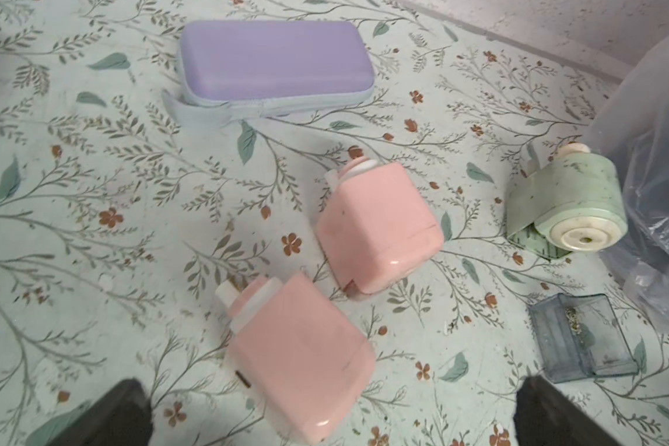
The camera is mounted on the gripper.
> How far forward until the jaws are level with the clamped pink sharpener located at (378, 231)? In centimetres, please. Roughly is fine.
13
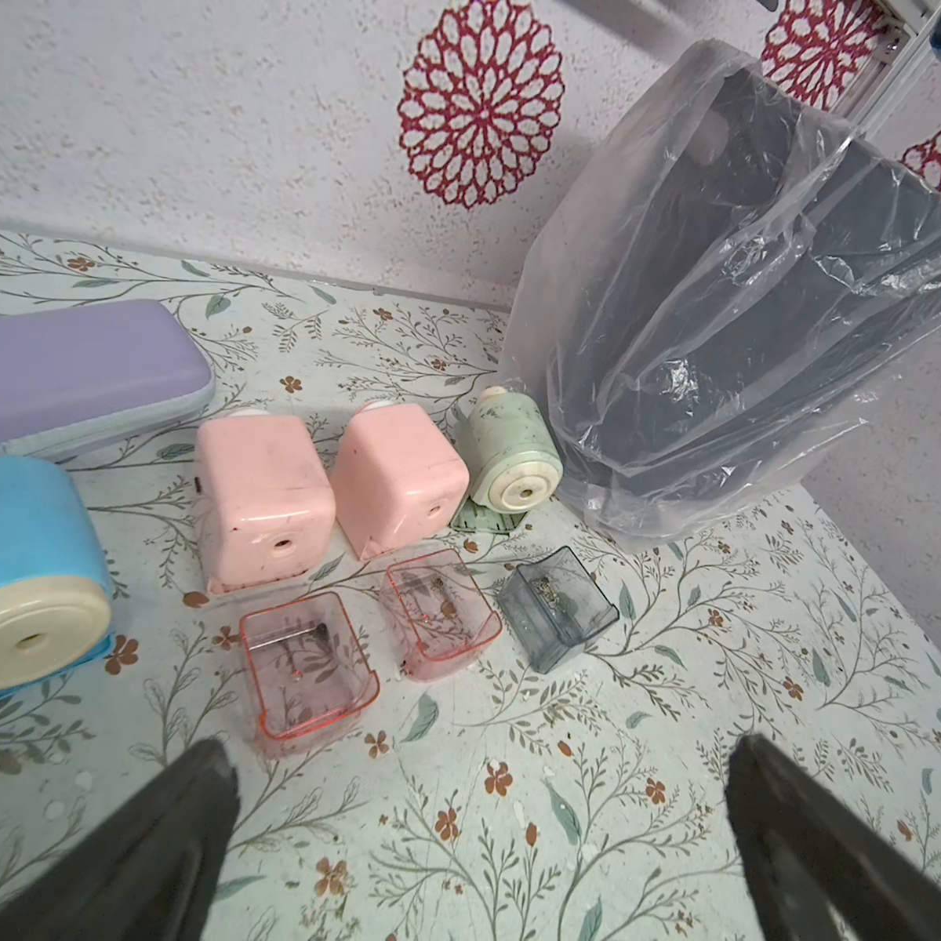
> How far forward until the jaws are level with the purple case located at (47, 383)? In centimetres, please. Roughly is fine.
19
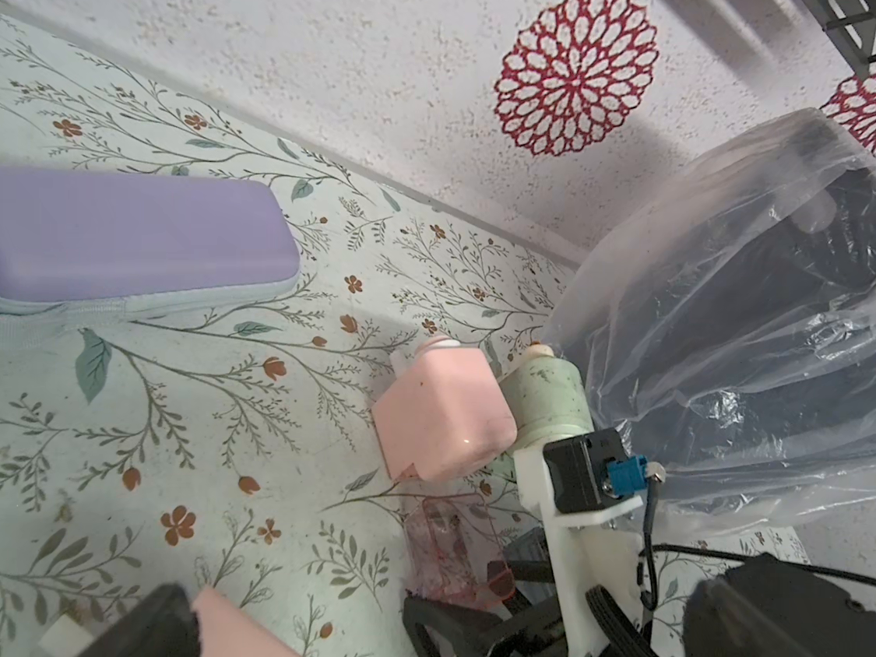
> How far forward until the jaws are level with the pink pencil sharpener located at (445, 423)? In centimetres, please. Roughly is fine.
18
